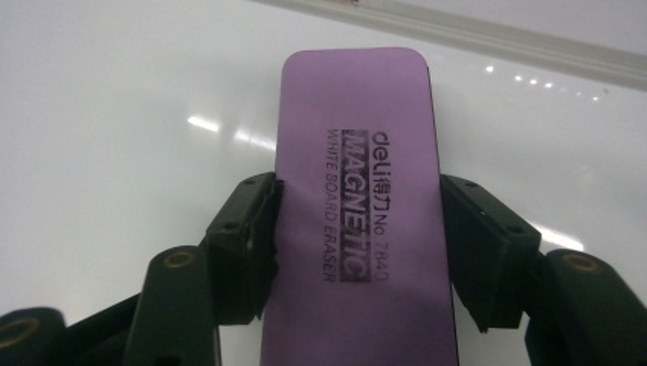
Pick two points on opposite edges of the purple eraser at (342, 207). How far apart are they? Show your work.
Actual size ~ 4.1 cm
Opposite edges: (281, 207), (440, 207)
Apparent size = 440 - 281 = 159 px
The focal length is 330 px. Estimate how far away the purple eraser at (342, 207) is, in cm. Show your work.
Depth = focal length * actual size / apparent size = 330 * 4.1 / 159 = 8.5 cm
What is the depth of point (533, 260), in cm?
6.5
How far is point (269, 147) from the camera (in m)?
0.14
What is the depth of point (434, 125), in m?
0.09
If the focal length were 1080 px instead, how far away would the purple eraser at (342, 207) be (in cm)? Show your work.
Depth = focal length * actual size / apparent size = 1080 * 4.1 / 159 = 27.8 cm
